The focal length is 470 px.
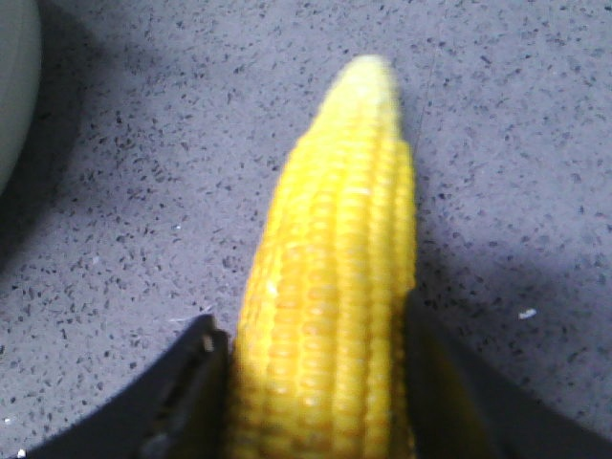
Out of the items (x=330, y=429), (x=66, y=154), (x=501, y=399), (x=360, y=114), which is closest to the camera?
(x=501, y=399)

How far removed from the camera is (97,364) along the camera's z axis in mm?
159

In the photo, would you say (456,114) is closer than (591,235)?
No

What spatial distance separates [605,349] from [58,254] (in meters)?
0.185

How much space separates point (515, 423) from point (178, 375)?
5.6 centimetres

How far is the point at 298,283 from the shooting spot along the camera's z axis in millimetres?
114

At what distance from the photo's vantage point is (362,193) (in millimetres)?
127

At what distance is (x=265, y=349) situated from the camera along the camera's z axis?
0.361ft

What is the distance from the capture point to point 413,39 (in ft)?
0.615

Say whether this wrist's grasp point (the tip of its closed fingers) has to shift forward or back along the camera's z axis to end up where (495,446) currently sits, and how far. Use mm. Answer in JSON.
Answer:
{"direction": "back", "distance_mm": 54}

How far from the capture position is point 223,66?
0.196m

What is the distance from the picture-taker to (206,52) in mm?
200

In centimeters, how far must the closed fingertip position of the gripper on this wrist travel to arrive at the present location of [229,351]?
2.3

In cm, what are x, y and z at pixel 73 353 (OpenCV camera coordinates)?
(-7.8, 4.6, 16.2)

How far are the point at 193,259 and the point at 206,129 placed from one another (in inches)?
2.10

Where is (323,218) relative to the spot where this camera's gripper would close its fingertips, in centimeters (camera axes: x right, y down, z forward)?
(0.2, -3.2, 0.6)

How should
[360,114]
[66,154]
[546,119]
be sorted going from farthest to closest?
[66,154] → [546,119] → [360,114]

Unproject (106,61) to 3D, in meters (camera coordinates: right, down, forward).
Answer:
(-0.085, -0.068, 0.206)

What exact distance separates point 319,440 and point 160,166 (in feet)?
0.402

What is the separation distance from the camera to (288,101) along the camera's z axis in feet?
0.609

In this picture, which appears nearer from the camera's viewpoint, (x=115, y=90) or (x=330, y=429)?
(x=330, y=429)

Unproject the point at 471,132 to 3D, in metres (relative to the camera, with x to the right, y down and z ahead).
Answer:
(0.061, -0.031, 0.170)

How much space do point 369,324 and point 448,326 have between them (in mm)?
49

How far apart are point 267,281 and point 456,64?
11.7cm

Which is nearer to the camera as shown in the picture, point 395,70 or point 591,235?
point 591,235

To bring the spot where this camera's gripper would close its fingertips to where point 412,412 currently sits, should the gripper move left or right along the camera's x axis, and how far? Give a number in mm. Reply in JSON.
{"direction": "right", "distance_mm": 21}

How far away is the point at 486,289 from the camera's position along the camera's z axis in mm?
150
